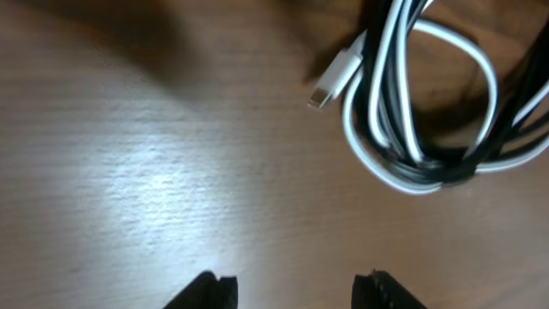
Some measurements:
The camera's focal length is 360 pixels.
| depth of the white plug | 13.4 cm. |
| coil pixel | (x=422, y=117) |
